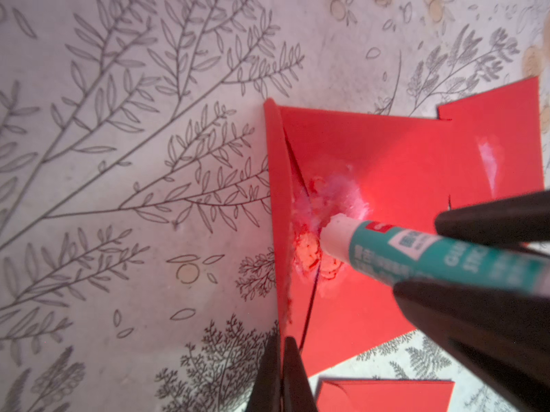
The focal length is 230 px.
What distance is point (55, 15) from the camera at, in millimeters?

~68 millimeters

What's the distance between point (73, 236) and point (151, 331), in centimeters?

~3.6 centimeters

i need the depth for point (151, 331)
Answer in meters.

~0.077 meters

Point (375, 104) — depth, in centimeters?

~10.4 centimeters

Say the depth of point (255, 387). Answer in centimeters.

~6.6 centimeters

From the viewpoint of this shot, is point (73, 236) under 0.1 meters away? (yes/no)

yes

